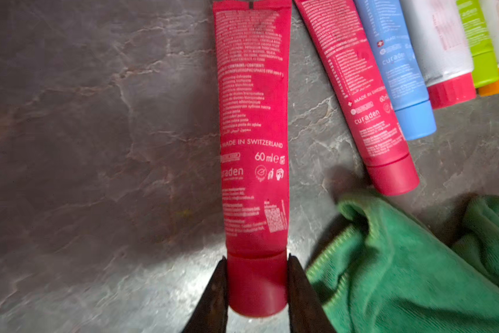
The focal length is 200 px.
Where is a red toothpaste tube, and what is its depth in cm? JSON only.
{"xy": [252, 118], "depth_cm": 9.2}
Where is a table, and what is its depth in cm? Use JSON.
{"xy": [85, 134], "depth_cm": 10.9}
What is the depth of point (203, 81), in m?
0.125
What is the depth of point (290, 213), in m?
0.142
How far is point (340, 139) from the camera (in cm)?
15.3
